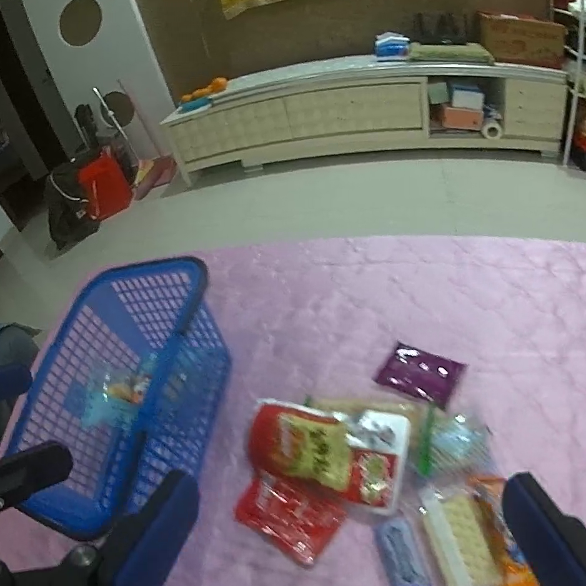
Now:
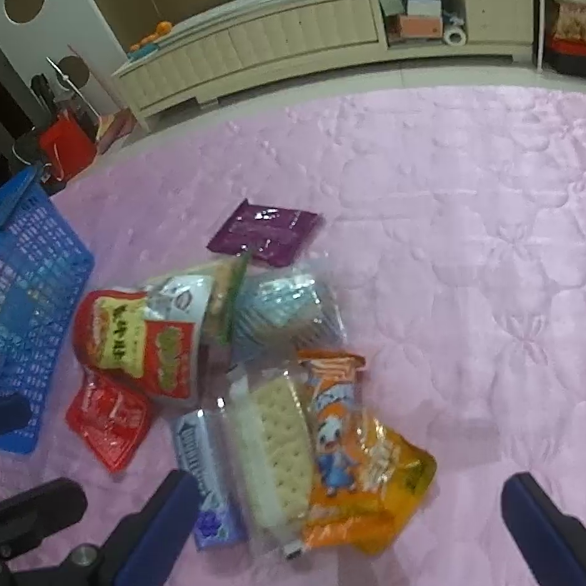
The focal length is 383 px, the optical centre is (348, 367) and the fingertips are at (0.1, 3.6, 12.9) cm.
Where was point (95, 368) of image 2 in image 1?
[277, 474]
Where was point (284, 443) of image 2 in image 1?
[469, 539]
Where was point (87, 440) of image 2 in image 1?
[270, 534]
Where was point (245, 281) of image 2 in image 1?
[433, 425]
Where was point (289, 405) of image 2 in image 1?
[471, 514]
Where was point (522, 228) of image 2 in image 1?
out of view
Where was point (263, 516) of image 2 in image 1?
out of view
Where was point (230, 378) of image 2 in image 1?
[423, 495]
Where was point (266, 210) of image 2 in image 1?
[415, 353]
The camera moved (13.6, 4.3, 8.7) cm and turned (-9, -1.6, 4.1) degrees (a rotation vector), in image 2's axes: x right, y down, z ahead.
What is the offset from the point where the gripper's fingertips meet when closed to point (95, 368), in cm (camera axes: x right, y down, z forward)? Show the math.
Same point in image 1: (277, 474)
Lens distortion: too large to triangulate
Depth by eye ~ 23.1 cm
Right of the camera ~ -18.2 cm
Down from the camera ~ 0.1 cm
From the fingertips = (right, down, depth) - fingertips = (-18.2, 0.1, 23.1) - (0.1, 3.6, 12.9) = (-18.3, -3.5, 10.2) cm
Between the fingers? no
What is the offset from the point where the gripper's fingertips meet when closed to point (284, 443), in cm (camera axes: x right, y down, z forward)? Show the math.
Same point in image 1: (469, 539)
Lens distortion: too large to triangulate
Depth by eye ~ 18.1 cm
Right of the camera = (x - centre x) * depth / focal length = (284 - 348) * 18.1 / 383 = -3.0 cm
Down from the camera = (y - centre y) * depth / focal length = (443 - 367) * 18.1 / 383 = 3.6 cm
From the fingertips = (right, down, depth) - fingertips = (-3.0, 3.6, 18.1) - (0.1, 3.6, 12.9) = (-3.1, 0.0, 5.2) cm
Between the fingers? no
